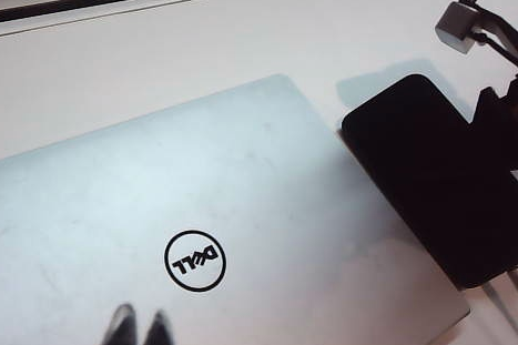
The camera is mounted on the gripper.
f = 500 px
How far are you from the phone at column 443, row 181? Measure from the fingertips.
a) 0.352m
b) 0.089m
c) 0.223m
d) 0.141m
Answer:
a)
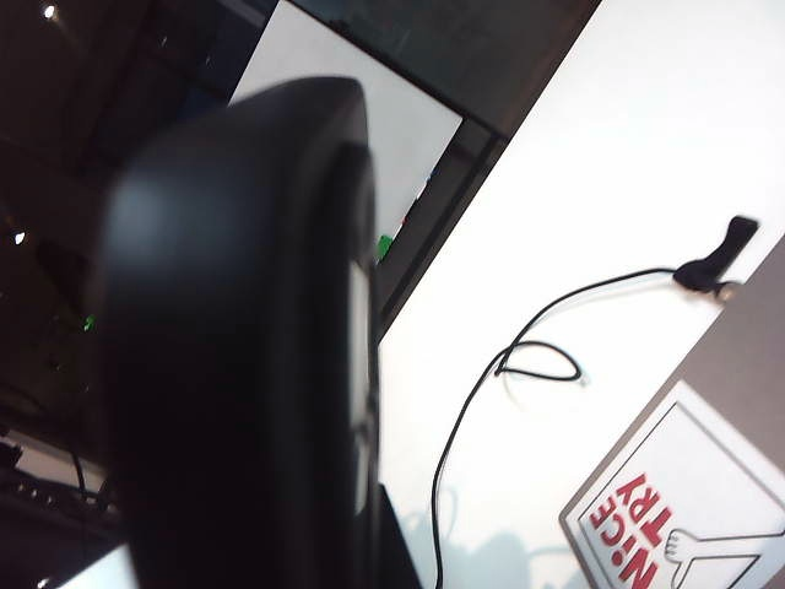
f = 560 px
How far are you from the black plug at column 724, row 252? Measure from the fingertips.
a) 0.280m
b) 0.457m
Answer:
a)
